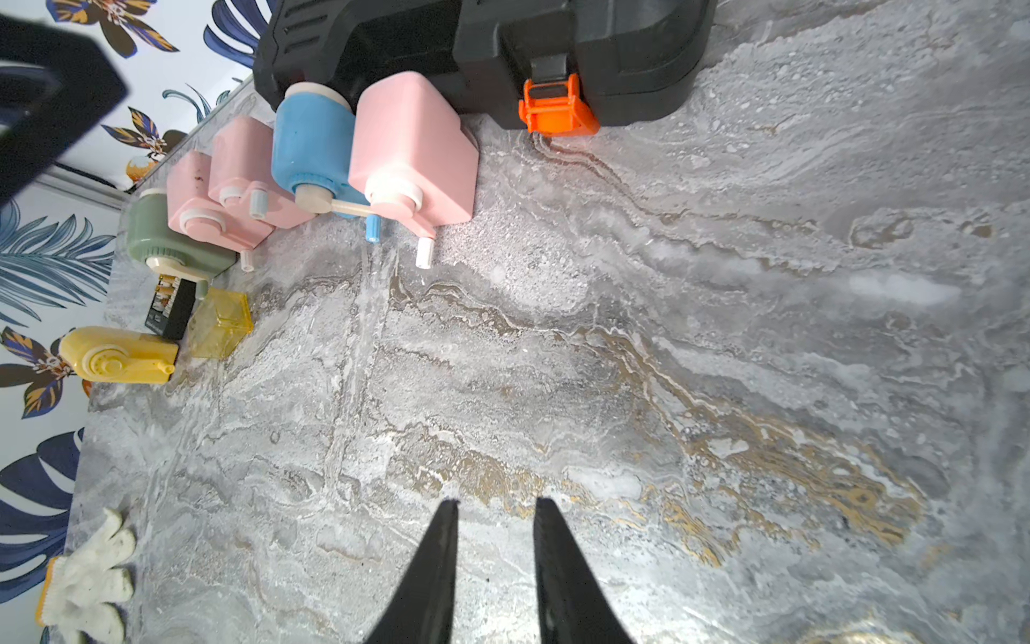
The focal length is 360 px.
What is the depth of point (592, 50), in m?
0.171
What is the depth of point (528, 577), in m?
0.205
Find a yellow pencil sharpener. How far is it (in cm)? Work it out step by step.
Pixel: (119, 357)
Edge pixels: (114, 382), (121, 329)
Size in the image = √((121 - 114)² + (382 - 329)²) = 53 px
Real size ≈ 5.9 cm
Depth = focal length × real size / size in the image = 360 × 5.9 / 53 = 40.1 cm
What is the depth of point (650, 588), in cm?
17.7
